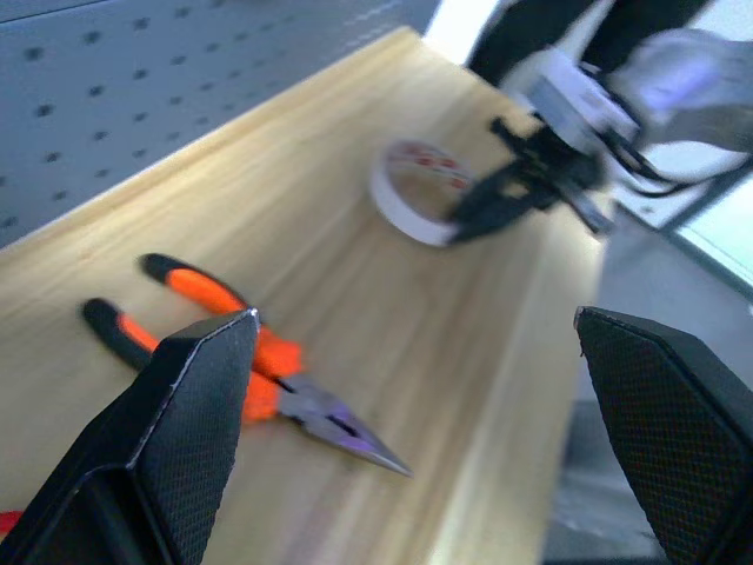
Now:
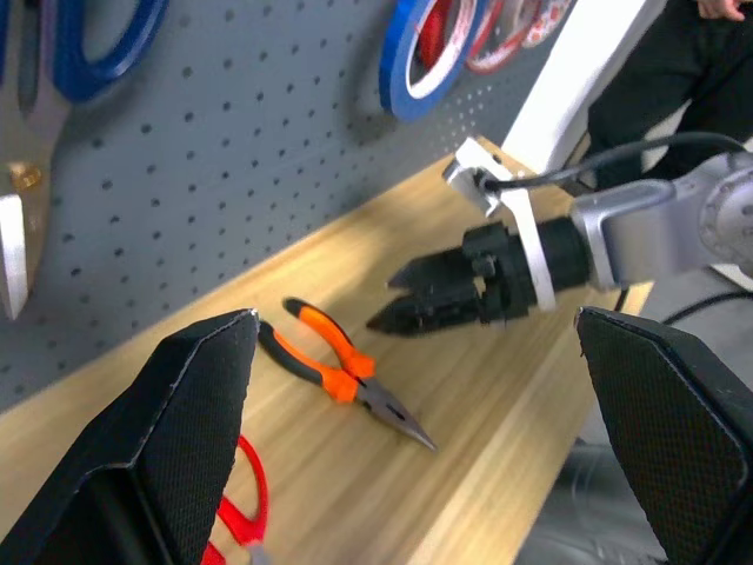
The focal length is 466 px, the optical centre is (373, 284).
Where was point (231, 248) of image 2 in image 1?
[19, 172]
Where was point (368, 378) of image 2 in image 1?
[294, 375]
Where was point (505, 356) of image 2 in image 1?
[472, 313]
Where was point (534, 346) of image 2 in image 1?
[504, 296]
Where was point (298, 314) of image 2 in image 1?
[164, 280]
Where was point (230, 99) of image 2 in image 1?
out of view
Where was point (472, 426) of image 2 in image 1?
[447, 423]
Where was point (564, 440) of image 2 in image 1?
[555, 419]
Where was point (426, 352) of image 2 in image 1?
[372, 321]
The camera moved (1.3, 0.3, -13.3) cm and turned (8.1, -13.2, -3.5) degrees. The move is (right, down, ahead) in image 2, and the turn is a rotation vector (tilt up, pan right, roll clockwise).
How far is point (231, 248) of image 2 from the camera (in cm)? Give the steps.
In image 1: (19, 172)
Lens distortion: small
Without the rotation = (19, 172) rotated by (-8.1, 13.2, 3.5) degrees = (175, 234)
Shift in x = 175 - 231 = -56 px
Pixels from centre = 175 - 373 = -198 px
Depth = (focal length · move right - pixels from centre · move ahead) / shift = (466 · 1.3 - (-198) · (-13.3)) / (-56) = (605.8 - 2633.4) / (-56) = -2027.6 / (-56) = 36.2 cm
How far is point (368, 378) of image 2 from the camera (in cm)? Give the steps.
In image 1: (294, 375)
Lens distortion: small
Without the rotation = (294, 375) rotated by (-8.1, 13.2, 3.5) degrees = (394, 442)
Shift in y = 442 - 378 = 64 px
Pixels from centre = 442 - 284 = 158 px
Depth = (focal length · move down - pixels from centre · move ahead) / shift = (466 · 0.3 - 158 · (-13.3)) / 64 = (139.8 - (-2101.4)) / 64 = 2241.2 / 64 = 35.0 cm
